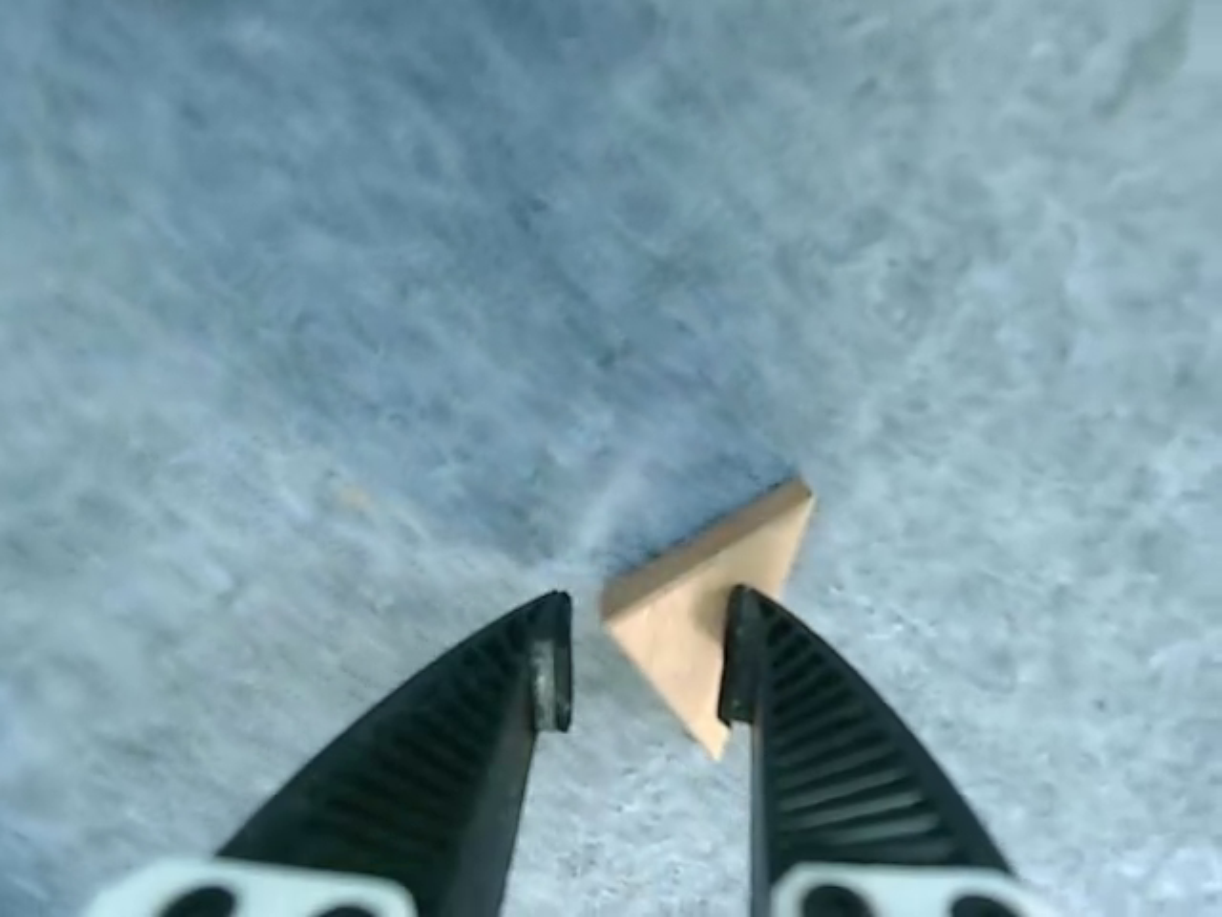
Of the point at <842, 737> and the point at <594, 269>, the point at <842, 737> is higher.
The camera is 11.0 cm above the table.
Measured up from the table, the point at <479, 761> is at 3.9 cm.
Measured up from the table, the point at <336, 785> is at 4.5 cm.
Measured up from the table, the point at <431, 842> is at 5.1 cm.
